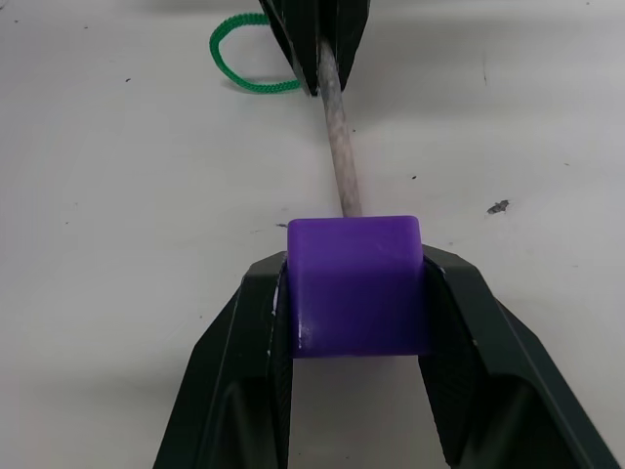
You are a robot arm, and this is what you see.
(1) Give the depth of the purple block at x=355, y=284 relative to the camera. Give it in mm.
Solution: 78 mm
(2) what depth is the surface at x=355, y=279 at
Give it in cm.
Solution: 7.8 cm
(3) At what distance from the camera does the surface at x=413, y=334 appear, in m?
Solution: 0.074 m
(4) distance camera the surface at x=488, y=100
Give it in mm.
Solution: 122 mm
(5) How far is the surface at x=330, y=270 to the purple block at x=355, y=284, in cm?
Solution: 0.6 cm
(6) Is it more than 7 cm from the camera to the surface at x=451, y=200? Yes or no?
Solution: yes
